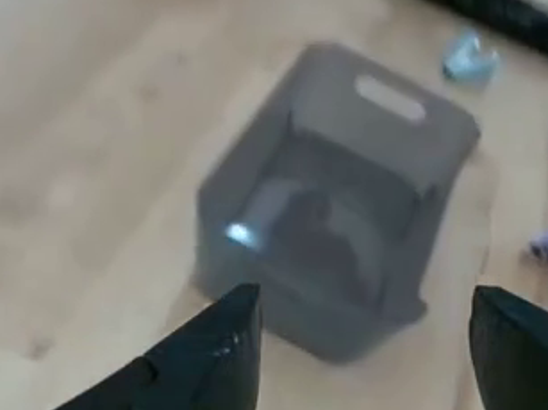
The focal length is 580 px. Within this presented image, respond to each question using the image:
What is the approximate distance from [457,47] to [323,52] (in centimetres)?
25.5

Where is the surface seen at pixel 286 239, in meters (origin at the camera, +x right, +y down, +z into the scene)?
(0.009, 0.024, 0.407)

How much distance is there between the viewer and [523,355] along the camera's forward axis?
0.08 meters

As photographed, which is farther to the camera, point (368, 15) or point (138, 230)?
point (368, 15)

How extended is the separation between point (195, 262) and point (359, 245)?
4.78 inches

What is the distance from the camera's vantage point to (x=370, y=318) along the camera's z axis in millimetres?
299

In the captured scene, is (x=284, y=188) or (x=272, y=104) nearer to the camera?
(x=272, y=104)

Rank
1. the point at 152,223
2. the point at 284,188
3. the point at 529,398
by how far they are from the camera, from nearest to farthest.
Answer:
1. the point at 529,398
2. the point at 152,223
3. the point at 284,188

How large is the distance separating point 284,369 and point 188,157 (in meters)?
0.17

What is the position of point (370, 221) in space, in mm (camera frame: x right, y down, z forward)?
(73, 13, 433)

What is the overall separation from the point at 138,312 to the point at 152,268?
0.105 feet

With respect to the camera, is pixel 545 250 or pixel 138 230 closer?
pixel 138 230

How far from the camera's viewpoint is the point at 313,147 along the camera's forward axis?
46.4 cm

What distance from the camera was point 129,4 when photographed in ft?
1.69

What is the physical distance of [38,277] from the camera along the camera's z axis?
349 millimetres

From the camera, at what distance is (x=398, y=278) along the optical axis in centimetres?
39.0

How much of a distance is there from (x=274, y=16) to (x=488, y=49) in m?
0.24

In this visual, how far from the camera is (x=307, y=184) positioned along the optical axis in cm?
44.0

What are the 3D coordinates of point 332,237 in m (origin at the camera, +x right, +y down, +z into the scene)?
(0.043, 0.024, 0.416)

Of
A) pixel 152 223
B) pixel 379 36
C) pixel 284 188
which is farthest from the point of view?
pixel 379 36

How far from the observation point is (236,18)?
542 mm

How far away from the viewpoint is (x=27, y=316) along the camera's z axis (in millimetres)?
334

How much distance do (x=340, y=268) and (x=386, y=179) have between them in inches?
3.90
